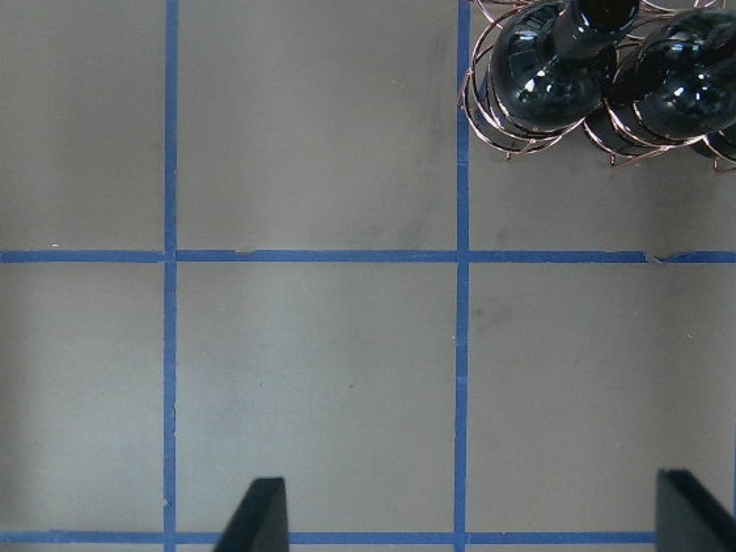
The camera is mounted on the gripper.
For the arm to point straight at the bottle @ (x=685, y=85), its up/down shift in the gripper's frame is 141 mm up.
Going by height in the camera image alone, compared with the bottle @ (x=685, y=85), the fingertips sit lower.
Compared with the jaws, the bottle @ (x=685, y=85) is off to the right.
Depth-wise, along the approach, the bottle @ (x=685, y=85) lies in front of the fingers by 190 mm.
